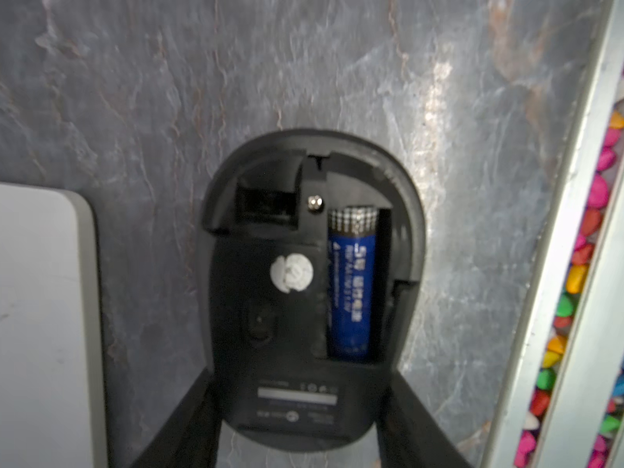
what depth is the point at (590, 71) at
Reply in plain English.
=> Approximately 3.8 inches.
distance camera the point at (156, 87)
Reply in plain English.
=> It's roughly 3.8 inches from the lens.
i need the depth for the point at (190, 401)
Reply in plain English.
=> 2.9 inches, roughly.
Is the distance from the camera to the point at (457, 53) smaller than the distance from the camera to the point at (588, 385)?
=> Yes
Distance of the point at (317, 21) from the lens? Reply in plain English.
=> It's 3.6 inches away.
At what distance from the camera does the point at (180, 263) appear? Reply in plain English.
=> It's 4.3 inches away.
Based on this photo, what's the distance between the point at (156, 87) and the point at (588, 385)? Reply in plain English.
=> My estimate is 8.2 inches.
